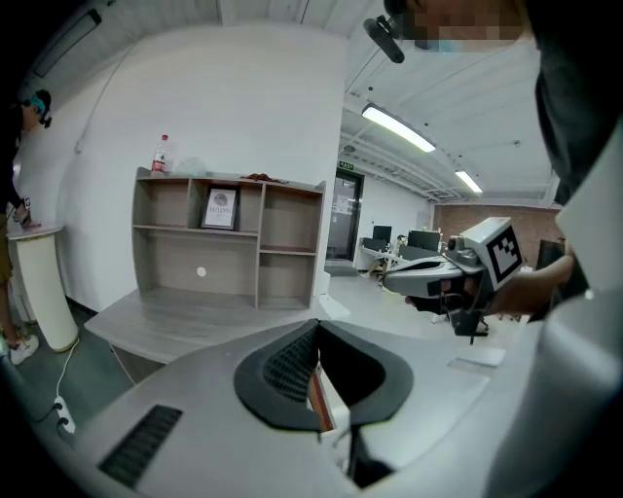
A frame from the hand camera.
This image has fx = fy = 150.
viewer distance to the spot at pixel (x=355, y=157): 280 cm
camera depth of the spot at pixel (x=419, y=181): 310 cm
camera depth of the spot at pixel (x=364, y=141): 214 cm
distance from camera to the spot at pixel (x=346, y=119): 175 cm
